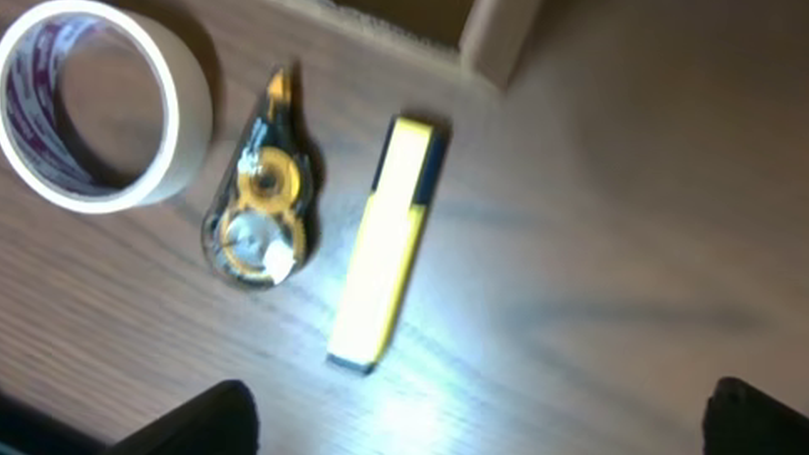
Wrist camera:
[request] Please say if the pale tape roll at pixel [47, 32] is on the left or right of the tool.
[reply] The pale tape roll at pixel [47, 32]? left.
[request] what depth is the pale tape roll at pixel [47, 32] at
[reply] The depth is 22.8 centimetres.
